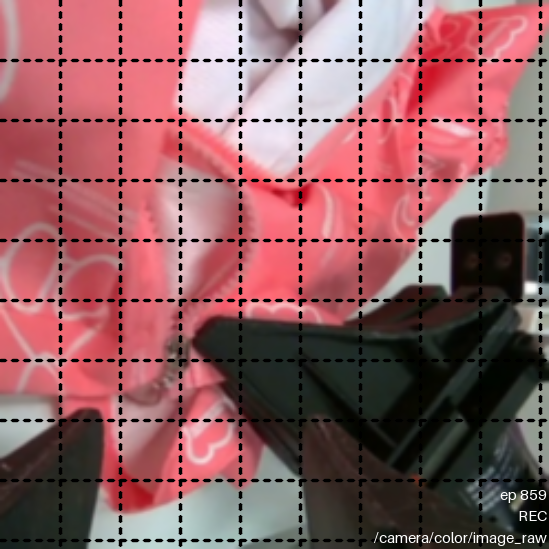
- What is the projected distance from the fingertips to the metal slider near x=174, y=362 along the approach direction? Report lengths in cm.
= 4.1
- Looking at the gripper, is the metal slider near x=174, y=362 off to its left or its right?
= left
